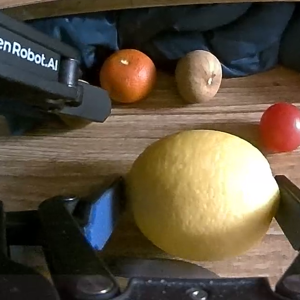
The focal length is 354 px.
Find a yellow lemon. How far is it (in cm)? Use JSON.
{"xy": [202, 193], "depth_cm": 10.9}
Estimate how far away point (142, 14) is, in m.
0.192
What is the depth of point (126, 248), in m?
0.159
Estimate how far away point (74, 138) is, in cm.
20.2
